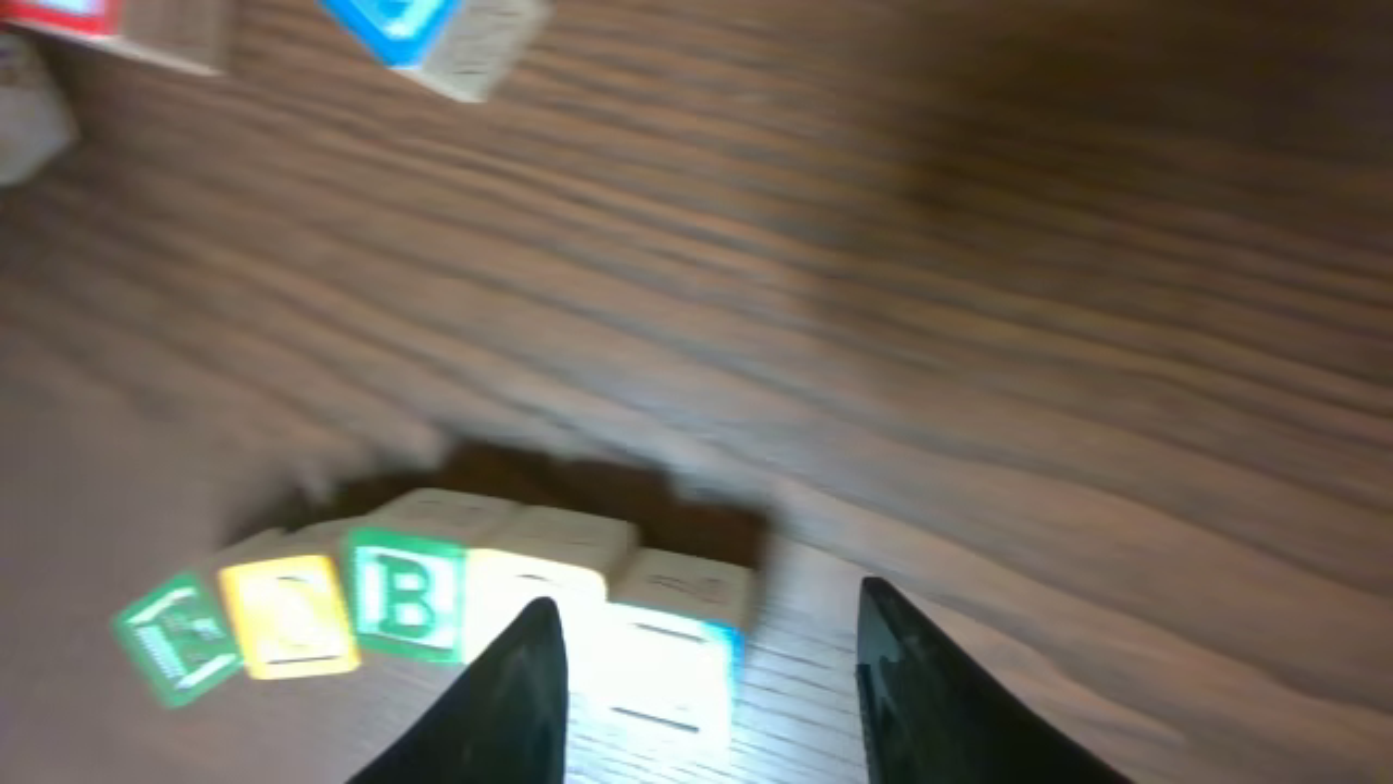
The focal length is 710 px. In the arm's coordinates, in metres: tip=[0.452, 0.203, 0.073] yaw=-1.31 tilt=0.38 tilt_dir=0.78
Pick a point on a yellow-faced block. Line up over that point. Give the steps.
Yellow-faced block: pixel (284, 597)
Where the gripper would land: (754, 501)
Error right in the image ≈ -0.108 m
Error up in the image ≈ -0.022 m
Image right, in the arm's axes = (cos(yaw), sin(yaw)) = (cos(-1.31), sin(-1.31)) = (0.258, -0.966)
Image up, in the arm's axes = (-sin(yaw), cos(yaw)) = (0.966, 0.258)
Move = error right × image right + error up × image up = -0.108 × (0.258, -0.966) + (-0.022) × (0.966, 0.258) = (-0.049, 0.099) m
New position = tip + move = (0.452, 0.203) + (-0.049, 0.099) = (0.403, 0.302) m
Distance to move = √((-0.049)² + 0.099²) = 0.110 m
Lined up to begin with (within 0.02 m)? 0.110 ≥ 0.02, so no
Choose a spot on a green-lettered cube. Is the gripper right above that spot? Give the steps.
Green-lettered cube: pixel (170, 628)
Where the gripper would land: (754, 501)
Error right in the image ≈ -0.142 m
Error up in the image ≈ -0.033 m
Image right, in the arm's axes = (cos(yaw), sin(yaw)) = (cos(-1.31), sin(-1.31)) = (0.258, -0.966)
Image up, in the arm's axes = (-sin(yaw), cos(yaw)) = (0.966, 0.258)
Move = error right × image right + error up × image up = -0.142 × (0.258, -0.966) + (-0.033) × (0.966, 0.258) = (-0.069, 0.129) m
New position = tip + move = (0.452, 0.203) + (-0.069, 0.129) = (0.383, 0.332) m
Distance to move = √((-0.069)² + 0.129²) = 0.146 m
Lined up (within 0.02 m)? 0.146 ≥ 0.02, so no
